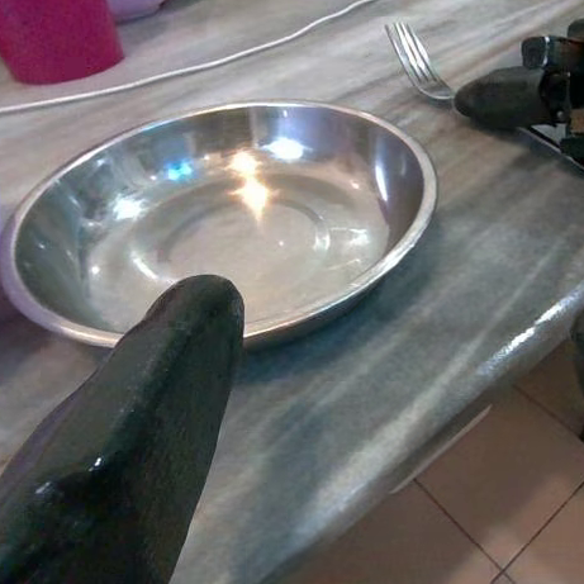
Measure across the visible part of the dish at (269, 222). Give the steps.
Actual size ~ 15.1 cm
Opposite edges: (12, 227), (431, 219)
Apparent size = sqrt((431 - 12)**2 + (227 - 219)**2) = 419 px
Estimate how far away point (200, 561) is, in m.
0.13
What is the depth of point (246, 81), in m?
0.36
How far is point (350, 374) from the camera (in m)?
0.17
